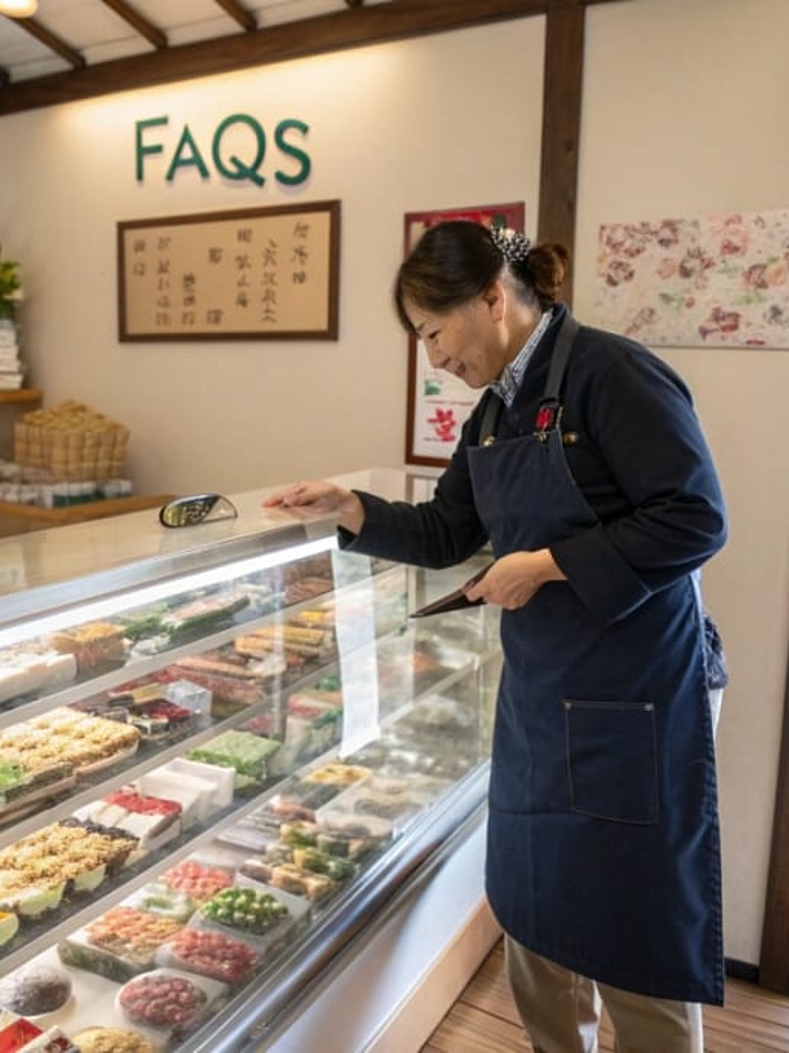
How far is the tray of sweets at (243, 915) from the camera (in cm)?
225.2
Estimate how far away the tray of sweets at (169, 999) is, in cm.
200.0
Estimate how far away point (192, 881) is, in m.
2.398
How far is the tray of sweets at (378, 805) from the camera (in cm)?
271.9
